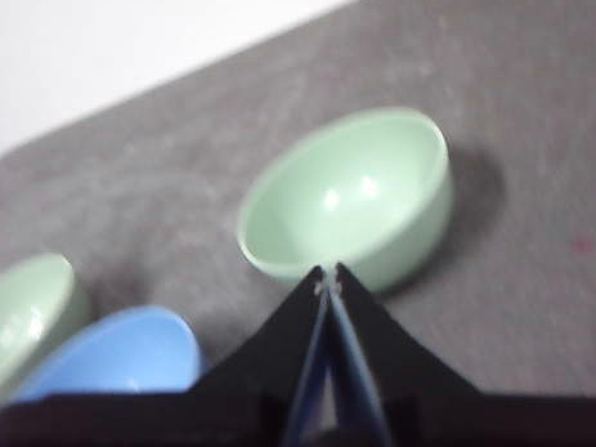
- Which way, right or left, should you tell someone standing in front of the camera and facing it to turn so the blue bowl at (140, 349) is straight ahead?
- Right.
- Does the part of the blue bowl at (140, 349) fall inside the left half of the frame?
- Yes.
